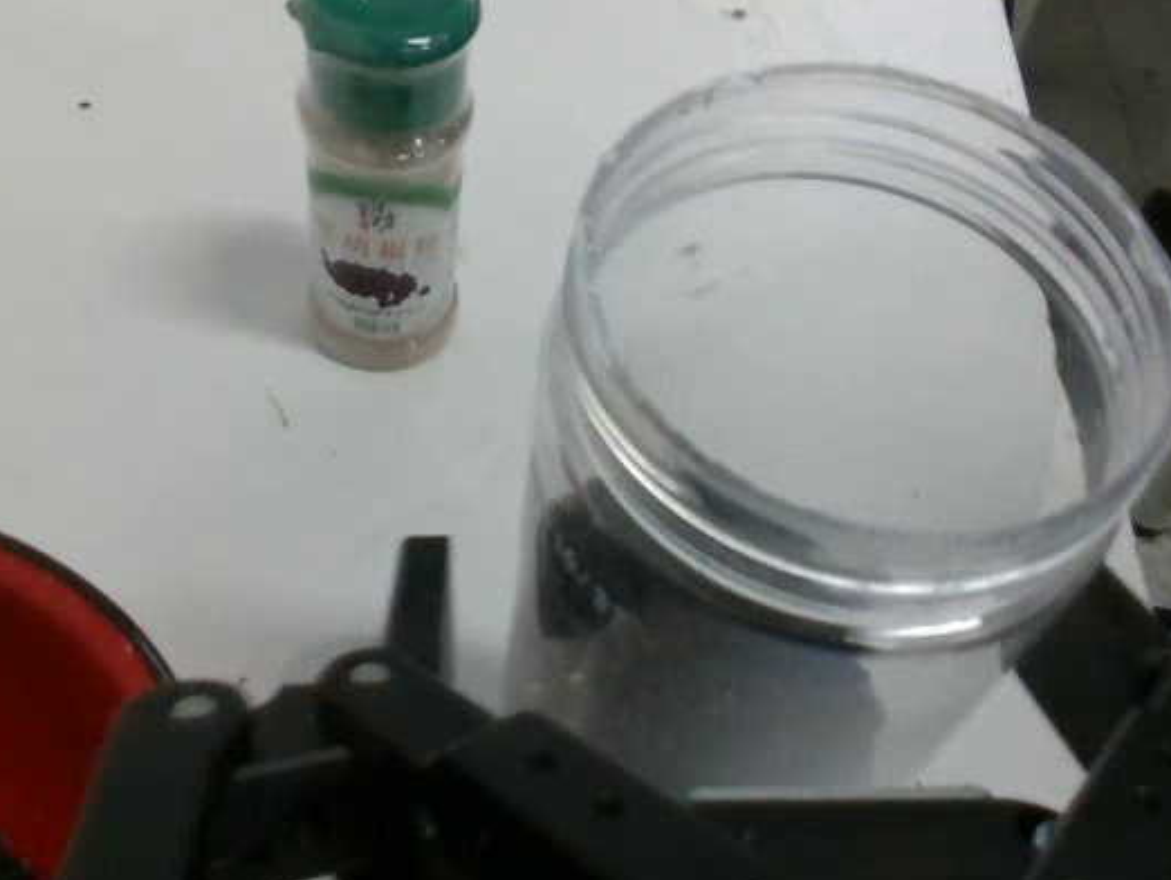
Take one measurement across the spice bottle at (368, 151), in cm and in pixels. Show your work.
Physical size ≈ 3.3 cm
Opposite edges: (308, 151), (460, 151)
Size in the image = 460 - 308 = 152 px
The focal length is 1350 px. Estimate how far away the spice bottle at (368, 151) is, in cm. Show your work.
Distance from the camera = focal length * physical size / size in the image = 1350 * 3.3 / 152 = 29.3 cm
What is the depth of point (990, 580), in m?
0.125
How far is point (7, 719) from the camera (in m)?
0.259
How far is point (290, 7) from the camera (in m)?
0.270
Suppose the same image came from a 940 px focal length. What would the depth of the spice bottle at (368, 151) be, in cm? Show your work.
Distance from the camera = focal length * physical size / size in the image = 940 * 3.3 / 152 = 20.4 cm
